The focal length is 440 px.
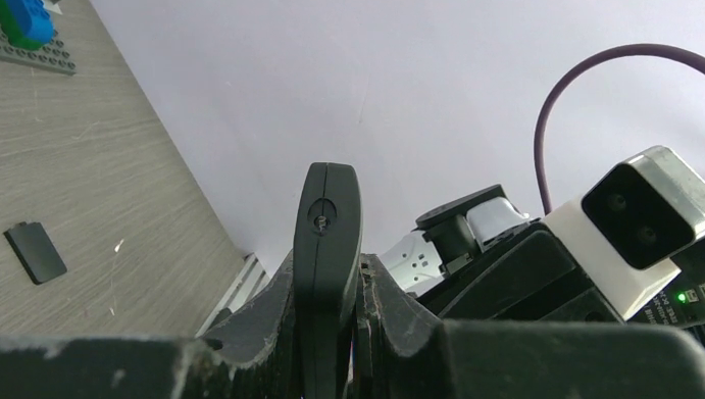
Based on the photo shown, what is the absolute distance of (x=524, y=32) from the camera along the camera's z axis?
75.4 centimetres

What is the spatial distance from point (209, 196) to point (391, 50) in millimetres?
422

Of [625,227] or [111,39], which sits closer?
[625,227]

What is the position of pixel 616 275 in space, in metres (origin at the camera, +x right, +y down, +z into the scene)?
(0.121, 0.035, 0.203)

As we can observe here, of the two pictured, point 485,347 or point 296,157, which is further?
point 296,157

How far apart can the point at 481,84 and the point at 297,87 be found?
1.058 feet

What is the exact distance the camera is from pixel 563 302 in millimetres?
197

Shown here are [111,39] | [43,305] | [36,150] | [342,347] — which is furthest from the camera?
[111,39]

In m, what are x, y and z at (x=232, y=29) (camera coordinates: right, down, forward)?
(-0.209, -0.296, 0.761)

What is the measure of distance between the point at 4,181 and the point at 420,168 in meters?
0.610

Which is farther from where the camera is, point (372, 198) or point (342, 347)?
point (372, 198)

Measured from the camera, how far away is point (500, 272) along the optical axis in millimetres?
202

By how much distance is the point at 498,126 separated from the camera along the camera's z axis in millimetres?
792

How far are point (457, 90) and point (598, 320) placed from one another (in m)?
0.644

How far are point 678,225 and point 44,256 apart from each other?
0.485 m

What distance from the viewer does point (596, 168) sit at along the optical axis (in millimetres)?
809

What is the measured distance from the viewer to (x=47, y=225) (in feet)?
1.420

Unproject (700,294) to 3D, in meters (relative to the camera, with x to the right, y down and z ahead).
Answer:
(0.182, 0.050, 0.232)

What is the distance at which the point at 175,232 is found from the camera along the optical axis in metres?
0.651

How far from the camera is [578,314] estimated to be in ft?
0.622

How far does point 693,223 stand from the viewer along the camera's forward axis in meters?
0.175

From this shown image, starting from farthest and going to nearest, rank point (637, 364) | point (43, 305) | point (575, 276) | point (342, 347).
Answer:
point (43, 305) > point (575, 276) > point (342, 347) > point (637, 364)

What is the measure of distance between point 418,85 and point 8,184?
0.607 metres
